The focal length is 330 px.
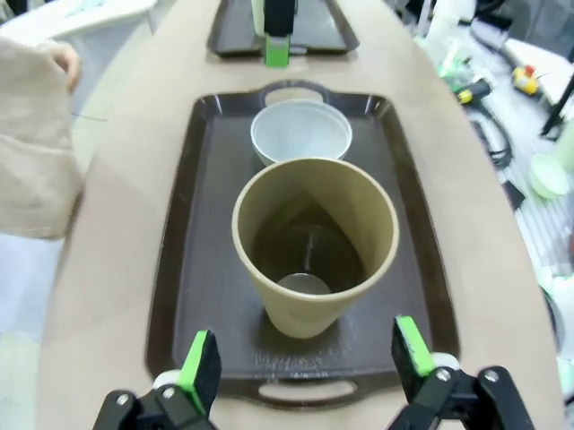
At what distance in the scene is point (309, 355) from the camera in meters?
0.280

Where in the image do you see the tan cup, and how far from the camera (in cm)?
(314, 243), 27.7 cm

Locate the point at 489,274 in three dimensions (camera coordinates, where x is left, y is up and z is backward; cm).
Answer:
(-23.7, -6.4, -32.6)

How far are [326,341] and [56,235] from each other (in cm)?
33.7

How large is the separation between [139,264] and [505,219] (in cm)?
45.6

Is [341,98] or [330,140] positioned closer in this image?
[330,140]

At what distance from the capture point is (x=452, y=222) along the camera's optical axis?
36.4 cm

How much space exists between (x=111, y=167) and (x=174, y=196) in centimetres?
14.0

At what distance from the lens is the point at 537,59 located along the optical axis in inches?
32.87

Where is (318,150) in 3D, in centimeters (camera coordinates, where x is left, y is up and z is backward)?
(-4.0, 8.6, -39.9)

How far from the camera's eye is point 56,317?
0.287 meters

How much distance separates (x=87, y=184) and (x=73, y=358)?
0.232 m

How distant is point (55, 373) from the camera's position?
25.4cm

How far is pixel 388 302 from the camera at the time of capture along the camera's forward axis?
307 mm

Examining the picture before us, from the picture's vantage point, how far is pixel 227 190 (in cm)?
37.6

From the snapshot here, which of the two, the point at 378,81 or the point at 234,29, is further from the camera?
the point at 234,29

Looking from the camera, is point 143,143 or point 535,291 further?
point 143,143

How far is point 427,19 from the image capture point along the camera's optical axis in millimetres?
2116
